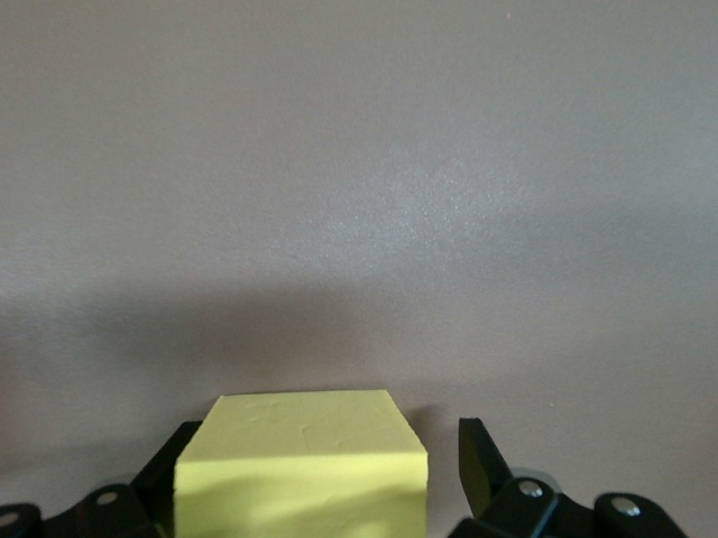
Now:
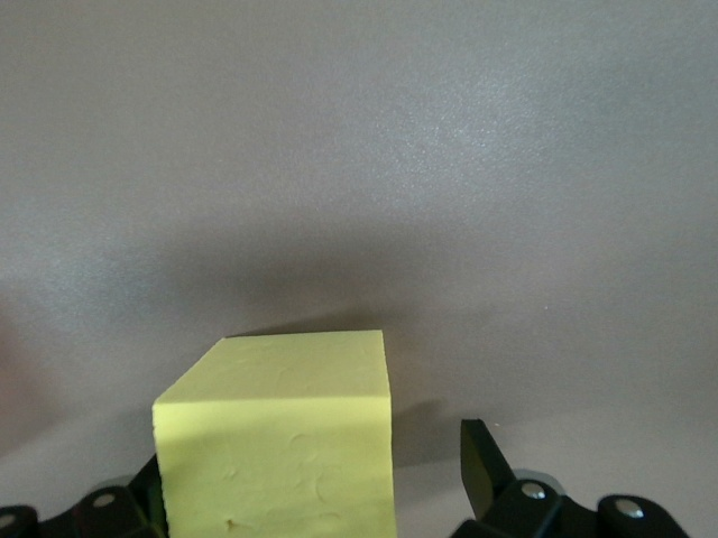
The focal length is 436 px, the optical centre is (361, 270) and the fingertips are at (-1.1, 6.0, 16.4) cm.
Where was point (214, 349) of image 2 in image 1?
[218, 406]
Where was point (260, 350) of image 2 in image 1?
[269, 408]
